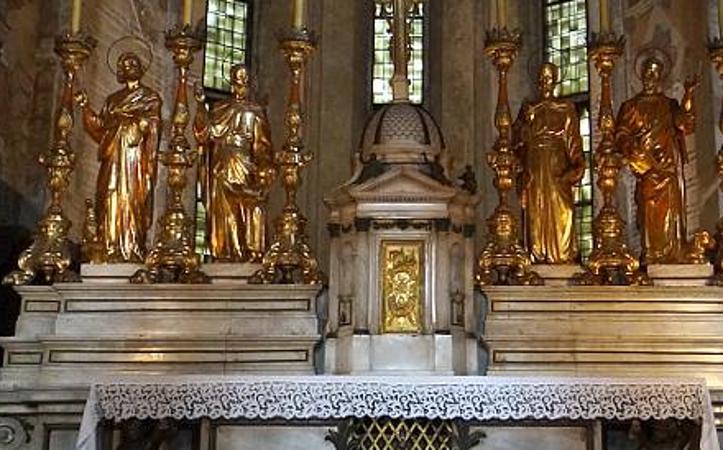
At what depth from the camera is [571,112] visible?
23.7 feet

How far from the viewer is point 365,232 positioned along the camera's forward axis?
6293 mm

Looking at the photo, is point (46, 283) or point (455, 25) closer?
point (46, 283)

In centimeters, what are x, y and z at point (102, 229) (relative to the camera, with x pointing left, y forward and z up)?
(148, 692, -2)

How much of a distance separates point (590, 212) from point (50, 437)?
9.34 m

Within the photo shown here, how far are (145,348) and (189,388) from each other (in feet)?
1.64

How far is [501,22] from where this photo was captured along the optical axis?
692cm

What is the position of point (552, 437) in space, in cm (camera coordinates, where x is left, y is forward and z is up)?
(-101, 633, -112)

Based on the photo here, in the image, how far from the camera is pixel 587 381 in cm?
597

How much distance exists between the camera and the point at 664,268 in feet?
22.0

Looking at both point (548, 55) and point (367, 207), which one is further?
point (548, 55)

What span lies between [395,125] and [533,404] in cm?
170

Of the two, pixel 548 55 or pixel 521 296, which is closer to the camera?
pixel 521 296

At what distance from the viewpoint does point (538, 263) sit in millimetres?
7018

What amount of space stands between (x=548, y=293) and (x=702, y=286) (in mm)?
851

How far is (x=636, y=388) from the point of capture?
5939mm

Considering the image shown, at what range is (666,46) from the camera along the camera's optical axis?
13286mm

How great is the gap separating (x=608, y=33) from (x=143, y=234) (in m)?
2.96

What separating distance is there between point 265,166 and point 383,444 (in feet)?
5.97

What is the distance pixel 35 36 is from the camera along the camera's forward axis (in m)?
12.0

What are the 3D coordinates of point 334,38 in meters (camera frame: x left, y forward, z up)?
(0.36, 15.70, 2.46)
